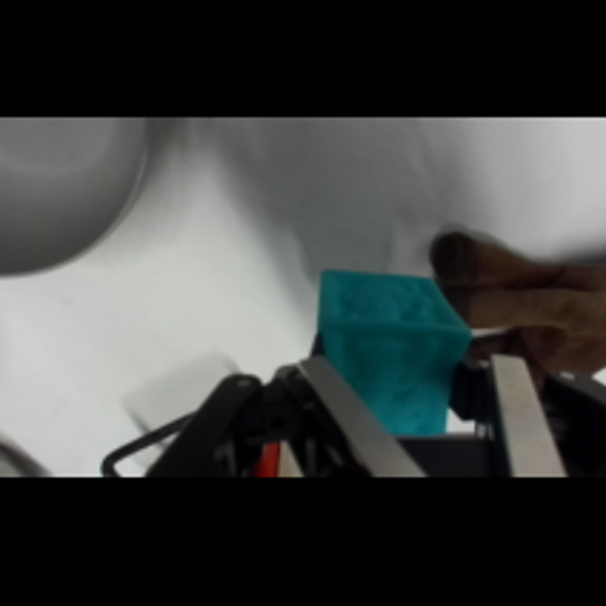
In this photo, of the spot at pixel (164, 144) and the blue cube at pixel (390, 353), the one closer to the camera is the blue cube at pixel (390, 353).
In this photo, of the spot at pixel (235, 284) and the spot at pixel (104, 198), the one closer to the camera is the spot at pixel (104, 198).
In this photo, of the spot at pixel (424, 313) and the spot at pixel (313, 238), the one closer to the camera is the spot at pixel (424, 313).
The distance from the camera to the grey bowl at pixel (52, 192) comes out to 21 cm.
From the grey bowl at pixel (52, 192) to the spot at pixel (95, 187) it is 3 cm.
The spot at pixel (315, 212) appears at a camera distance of 22 cm.
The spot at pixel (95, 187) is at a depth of 20 cm.
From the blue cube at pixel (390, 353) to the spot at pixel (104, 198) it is 17 cm.
